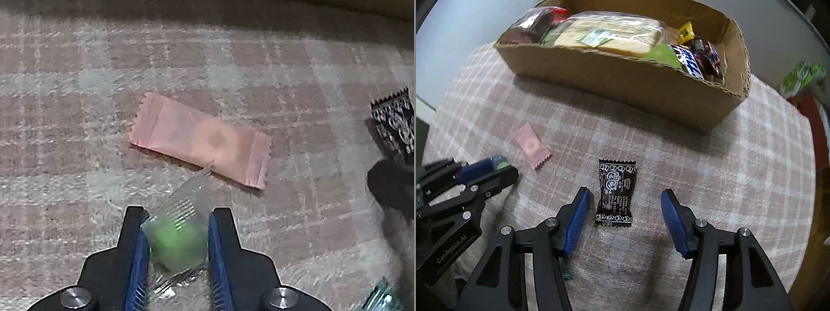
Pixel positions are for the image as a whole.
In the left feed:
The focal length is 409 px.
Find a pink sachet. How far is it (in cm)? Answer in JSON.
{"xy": [201, 141], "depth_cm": 14.0}
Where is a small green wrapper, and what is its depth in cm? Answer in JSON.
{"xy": [378, 301], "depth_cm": 12.5}
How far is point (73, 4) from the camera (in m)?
0.157
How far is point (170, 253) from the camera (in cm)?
12.1
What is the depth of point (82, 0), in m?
0.159
